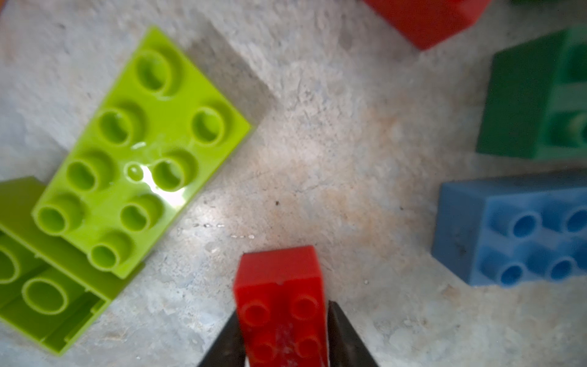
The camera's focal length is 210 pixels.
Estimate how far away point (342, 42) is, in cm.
7.1
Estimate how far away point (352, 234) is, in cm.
9.0
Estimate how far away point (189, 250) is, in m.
0.089
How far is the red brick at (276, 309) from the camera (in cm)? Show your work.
True size: about 3.0 cm
Edge pixels: (238, 314), (325, 305)
Apparent size = sqrt((325 - 238)^2 + (314 - 305)^2) = 87 px
Distance = focal length * true size / apparent size = 210 * 3.0 / 87 = 7.2 cm
